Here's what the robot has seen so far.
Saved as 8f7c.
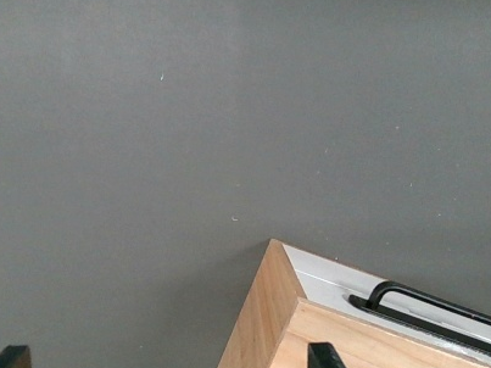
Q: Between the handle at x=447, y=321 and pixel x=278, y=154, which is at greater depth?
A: Pixel x=278, y=154.
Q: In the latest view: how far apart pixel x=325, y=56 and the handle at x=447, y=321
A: 338 mm.
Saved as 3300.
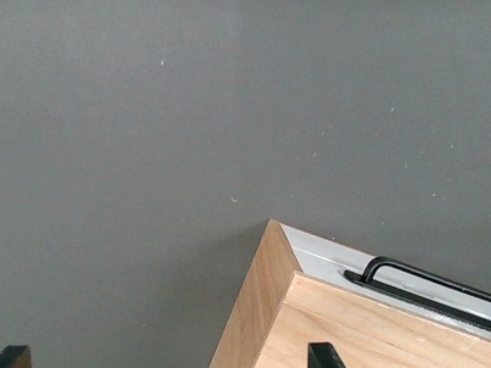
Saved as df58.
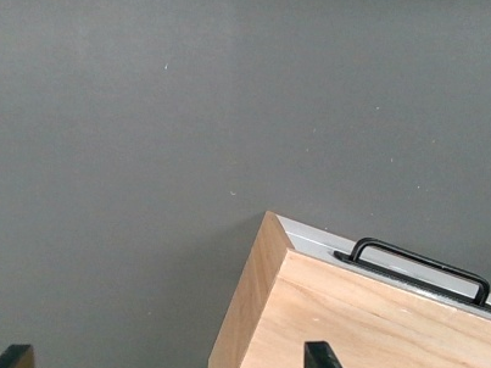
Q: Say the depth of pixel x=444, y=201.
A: 721 mm.
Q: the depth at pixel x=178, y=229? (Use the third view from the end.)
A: 628 mm.
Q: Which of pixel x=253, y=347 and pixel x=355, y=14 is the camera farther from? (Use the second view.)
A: Pixel x=355, y=14.
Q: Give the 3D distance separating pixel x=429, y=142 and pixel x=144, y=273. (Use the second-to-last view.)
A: 428 mm.
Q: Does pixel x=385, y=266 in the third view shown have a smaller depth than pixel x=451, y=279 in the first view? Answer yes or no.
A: Yes.
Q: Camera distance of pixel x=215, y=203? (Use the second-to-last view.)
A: 648 mm.
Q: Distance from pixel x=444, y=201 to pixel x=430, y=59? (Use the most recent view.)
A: 206 mm.
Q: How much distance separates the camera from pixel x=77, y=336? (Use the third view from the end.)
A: 642 mm.
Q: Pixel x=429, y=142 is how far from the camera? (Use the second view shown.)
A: 652 mm.
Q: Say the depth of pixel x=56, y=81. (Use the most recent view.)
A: 662 mm.
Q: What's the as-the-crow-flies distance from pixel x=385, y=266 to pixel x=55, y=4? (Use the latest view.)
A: 561 mm.
